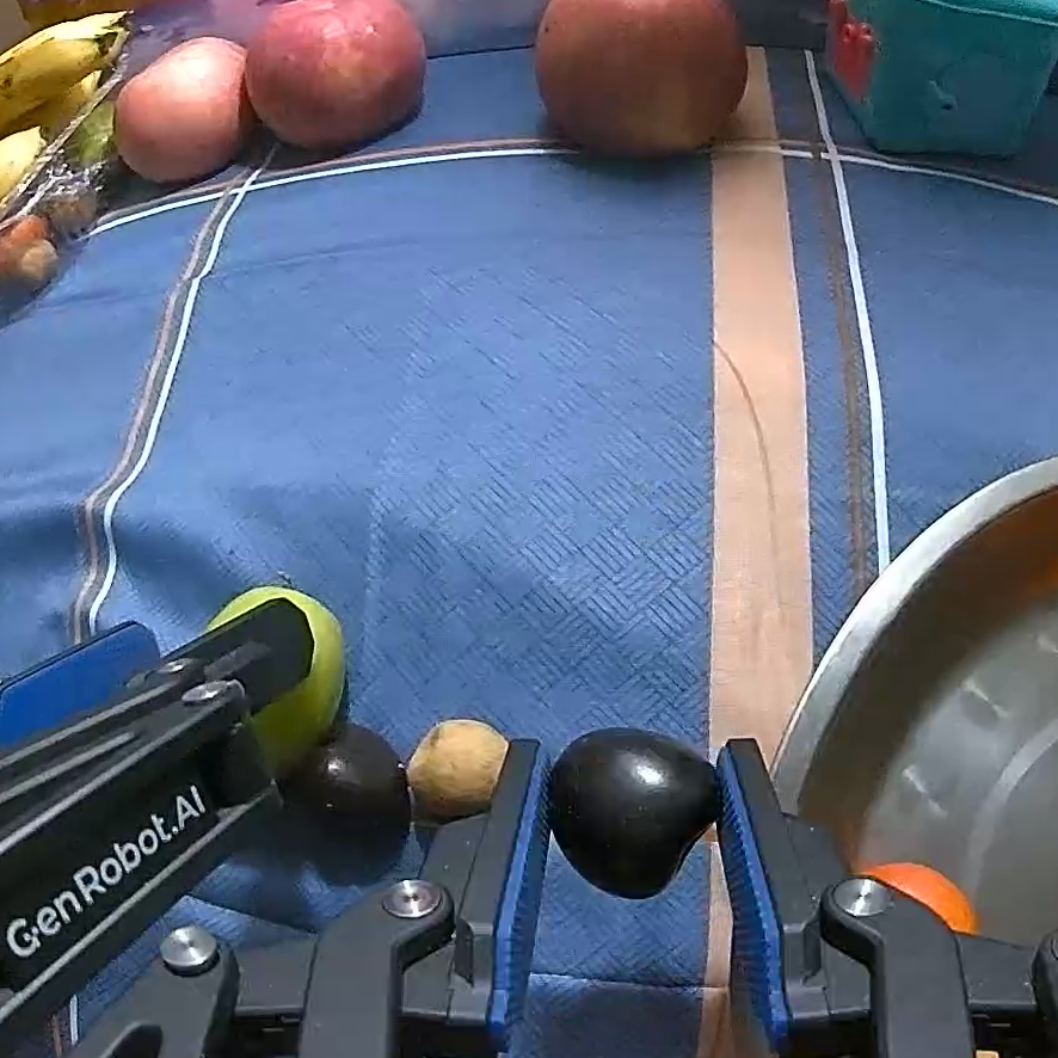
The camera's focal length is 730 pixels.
To keep a tool well away from the small brown fruit at <456, 766>, on which side of the black fruit at <629, 805> should it wait, right or left in the image?
Answer: right
If a wiper moved leftward across the whole photo, which would it pass later, the black fruit at <629, 805> or the small brown fruit at <456, 766>?
Answer: the small brown fruit
Trimming one side off the image so that the part of the metal bowl at <868, 614> is cut out, which side goes, the right or left?
Answer: right
